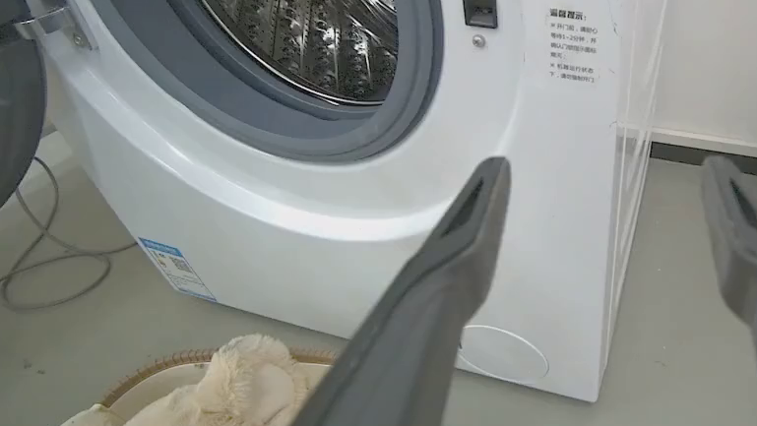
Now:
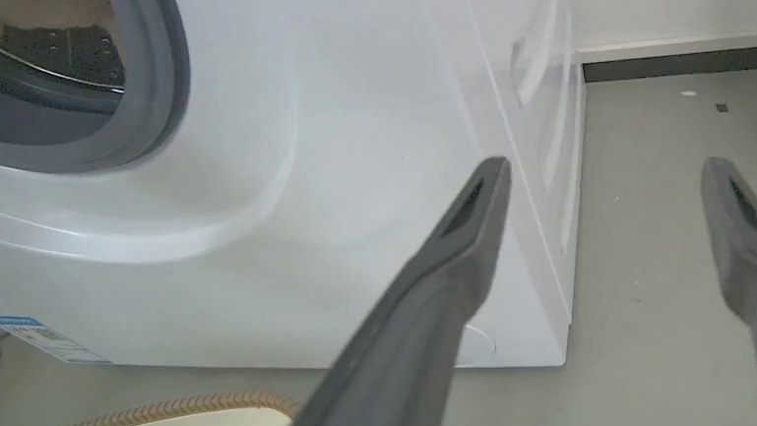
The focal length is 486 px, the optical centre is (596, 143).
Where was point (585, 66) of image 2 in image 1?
[653, 144]
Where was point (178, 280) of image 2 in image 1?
[328, 254]
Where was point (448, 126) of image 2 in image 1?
[595, 205]
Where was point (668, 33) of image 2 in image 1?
[733, 135]
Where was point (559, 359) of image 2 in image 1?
[593, 397]
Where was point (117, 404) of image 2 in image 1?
[210, 336]
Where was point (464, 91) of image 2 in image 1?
[614, 185]
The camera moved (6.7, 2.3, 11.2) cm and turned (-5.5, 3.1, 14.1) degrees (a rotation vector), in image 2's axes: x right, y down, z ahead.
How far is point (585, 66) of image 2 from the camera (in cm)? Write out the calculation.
In image 1: (653, 144)
Lens distortion: small
With the camera's turn undone = (653, 144) rotated by (5.5, -3.1, -14.1) degrees = (620, 87)
Shift in x = 620 - 585 = 35 px
Pixels from centre = 620 - 596 = 24 px
Depth = (focal length · move right - pixels from centre · move ahead) / shift = (486 · 6.7 - 24 · 11.2) / 35 = (3256.2 - 268.8) / 35 = 2987.4 / 35 = 85.4 cm
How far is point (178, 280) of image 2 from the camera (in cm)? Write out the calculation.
In image 1: (328, 254)
Lens distortion: too large to triangulate
Depth ≈ 38.3 cm
